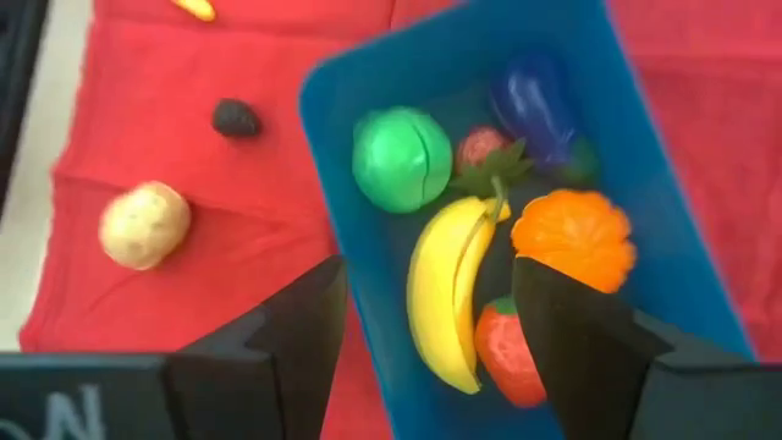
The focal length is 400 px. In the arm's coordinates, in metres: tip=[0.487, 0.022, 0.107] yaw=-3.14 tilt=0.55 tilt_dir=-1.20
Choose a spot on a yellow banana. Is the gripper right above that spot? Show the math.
Yellow banana: pixel (457, 234)
Going straight down, the gripper lands at: (447, 282)
Error right in the picture ~ 0.004 m
Error up in the picture ~ 0.023 m
Picture right, in the arm's axes = (cos(yaw), sin(yaw)) = (cos(-3.14), sin(-3.14)) = (-1.000, -0.002)
Picture up, in the arm's axes = (-sin(yaw), cos(yaw)) = (0.002, -1.000)
Move = error right * picture right + error up * picture up = 0.004 * (-1.000, -0.002) + 0.023 * (0.002, -1.000) = (-0.004, -0.023) m
Goal = tip + move = (0.487, 0.022) + (-0.004, -0.023) = (0.483, -0.001) m
Distance to move = sqrt((-0.004)**2 + (-0.023)**2) = 0.023 m
Lined up (within 0.02 m)? 0.023 >= 0.02, so no
